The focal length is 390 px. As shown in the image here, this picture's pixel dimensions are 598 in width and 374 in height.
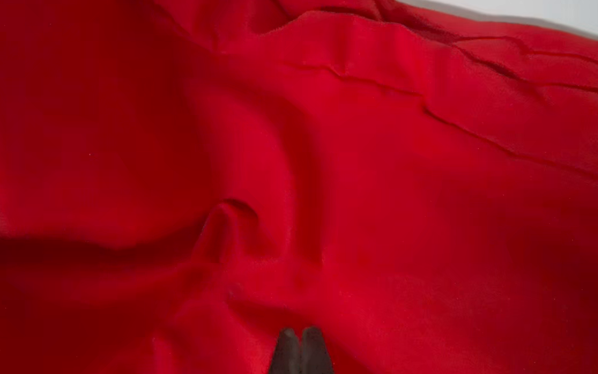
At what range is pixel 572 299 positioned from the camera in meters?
0.14

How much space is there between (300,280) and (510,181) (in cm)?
10.2

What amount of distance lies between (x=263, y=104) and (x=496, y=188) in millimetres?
113

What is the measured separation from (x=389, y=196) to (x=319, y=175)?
0.120ft

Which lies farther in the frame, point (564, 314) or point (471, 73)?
point (471, 73)

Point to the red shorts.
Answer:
(168, 112)

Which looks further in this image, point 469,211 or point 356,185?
point 356,185

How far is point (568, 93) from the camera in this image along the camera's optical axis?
0.15 meters

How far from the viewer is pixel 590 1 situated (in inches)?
6.12

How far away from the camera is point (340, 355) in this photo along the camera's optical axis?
179 mm

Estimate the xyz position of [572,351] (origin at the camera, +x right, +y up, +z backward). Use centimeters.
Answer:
(8.9, -4.9, -13.6)

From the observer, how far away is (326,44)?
0.614 feet

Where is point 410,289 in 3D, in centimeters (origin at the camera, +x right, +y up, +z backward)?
(4.6, -3.8, -16.8)

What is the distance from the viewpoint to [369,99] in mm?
194

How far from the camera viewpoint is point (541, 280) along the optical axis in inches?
5.71

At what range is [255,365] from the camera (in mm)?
201

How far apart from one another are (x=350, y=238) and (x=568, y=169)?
9.1cm

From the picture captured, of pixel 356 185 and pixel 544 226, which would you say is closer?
pixel 544 226
